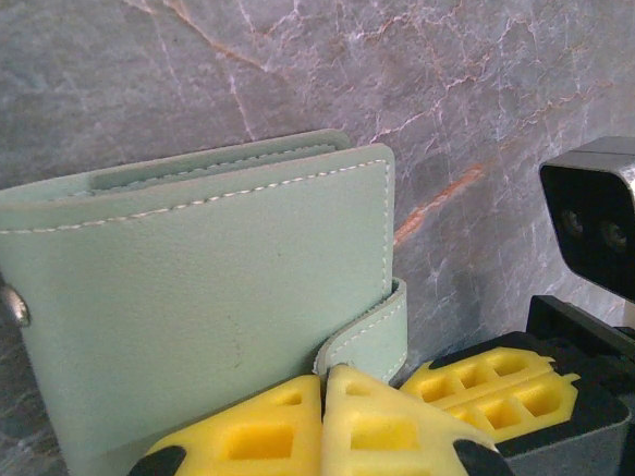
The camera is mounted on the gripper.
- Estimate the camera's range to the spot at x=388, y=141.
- about 11.9 centimeters
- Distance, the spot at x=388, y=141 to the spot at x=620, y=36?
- about 16.0 centimeters
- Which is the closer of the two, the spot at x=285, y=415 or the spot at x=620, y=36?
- the spot at x=285, y=415
